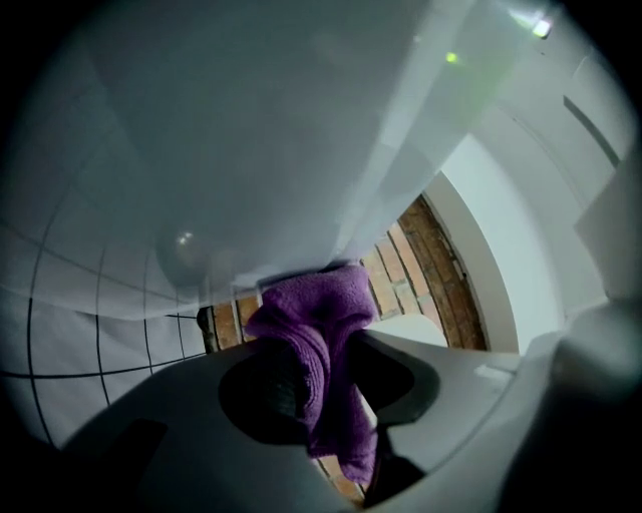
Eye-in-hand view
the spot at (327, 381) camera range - 0.079m
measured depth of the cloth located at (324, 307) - 0.087m
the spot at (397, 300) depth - 0.339m
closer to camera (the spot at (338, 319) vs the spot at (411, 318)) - the spot at (338, 319)
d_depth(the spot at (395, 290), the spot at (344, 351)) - 0.264m
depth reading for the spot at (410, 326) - 0.189m
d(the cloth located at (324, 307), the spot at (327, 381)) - 0.049m
